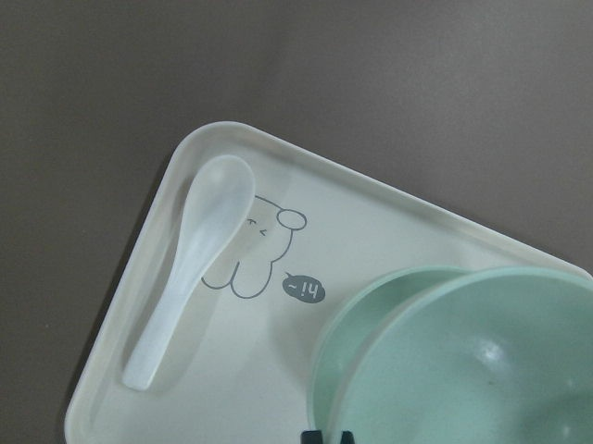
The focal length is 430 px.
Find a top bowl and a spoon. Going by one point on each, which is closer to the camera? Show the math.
Top bowl: at (483, 360), depth ≈ 19.5 cm
Spoon: at (220, 193), depth ≈ 24.8 cm
Compare the depths: 19.5 < 24.8
Closer to the camera: top bowl
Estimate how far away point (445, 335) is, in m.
0.191
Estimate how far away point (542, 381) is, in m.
0.193
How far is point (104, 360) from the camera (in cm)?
25.2
